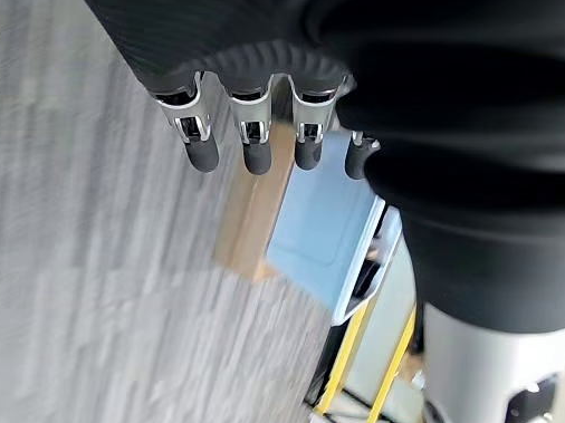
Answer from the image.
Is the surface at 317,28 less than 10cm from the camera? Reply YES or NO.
YES
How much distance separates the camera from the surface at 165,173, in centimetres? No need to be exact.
Depth: 74cm.
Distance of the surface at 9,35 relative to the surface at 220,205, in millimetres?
532mm
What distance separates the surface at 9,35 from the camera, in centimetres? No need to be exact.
Maybe 45cm.
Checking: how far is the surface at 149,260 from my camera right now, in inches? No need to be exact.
The surface at 149,260 sits about 31in away.
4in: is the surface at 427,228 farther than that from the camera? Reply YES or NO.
NO
